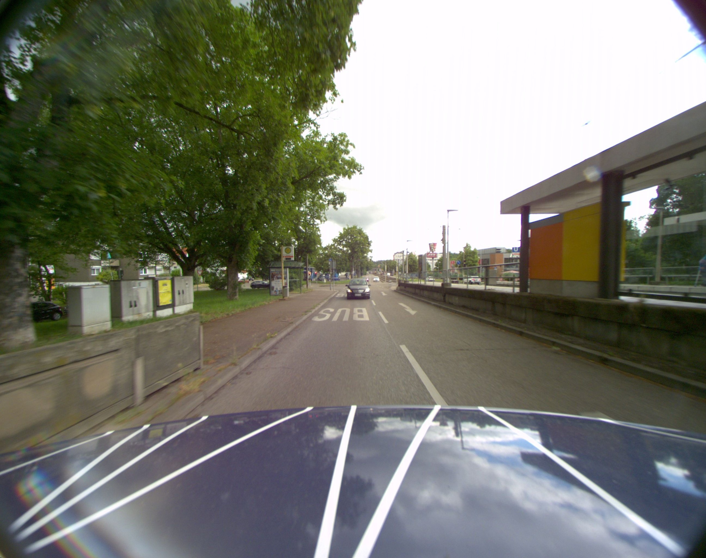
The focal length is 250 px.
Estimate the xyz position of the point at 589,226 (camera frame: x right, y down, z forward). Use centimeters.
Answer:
(479, -112, 506)

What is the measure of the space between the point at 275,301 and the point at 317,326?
25.2 ft

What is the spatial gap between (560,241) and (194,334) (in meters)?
7.77

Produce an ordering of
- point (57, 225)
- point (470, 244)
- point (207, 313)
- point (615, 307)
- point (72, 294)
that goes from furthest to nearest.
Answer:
point (470, 244) > point (207, 313) > point (72, 294) > point (615, 307) > point (57, 225)

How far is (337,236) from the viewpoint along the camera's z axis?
6675 cm

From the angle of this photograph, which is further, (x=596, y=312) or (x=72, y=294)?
(x=72, y=294)

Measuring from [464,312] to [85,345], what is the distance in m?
11.4

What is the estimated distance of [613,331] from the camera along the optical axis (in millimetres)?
4309

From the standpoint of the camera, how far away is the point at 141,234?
8.59 meters

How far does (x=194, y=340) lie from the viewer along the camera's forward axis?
12.8ft

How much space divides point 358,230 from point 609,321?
59.4m

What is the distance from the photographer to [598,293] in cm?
487

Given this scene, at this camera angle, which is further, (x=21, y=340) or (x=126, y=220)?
(x=126, y=220)

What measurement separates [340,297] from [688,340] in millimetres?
18808

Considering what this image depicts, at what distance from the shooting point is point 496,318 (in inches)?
322

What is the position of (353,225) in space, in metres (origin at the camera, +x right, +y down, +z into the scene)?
(-0.20, -14.80, 65.28)

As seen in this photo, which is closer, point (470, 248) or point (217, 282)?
point (217, 282)

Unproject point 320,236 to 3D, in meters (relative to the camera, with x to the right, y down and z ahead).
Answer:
(-3.88, -5.29, 28.85)

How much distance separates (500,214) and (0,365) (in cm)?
1124

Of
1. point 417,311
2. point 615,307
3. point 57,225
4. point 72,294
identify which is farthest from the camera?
point 417,311

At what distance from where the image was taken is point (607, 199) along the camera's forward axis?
14.9ft

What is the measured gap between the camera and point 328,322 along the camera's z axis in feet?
31.7

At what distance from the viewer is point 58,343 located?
566 cm
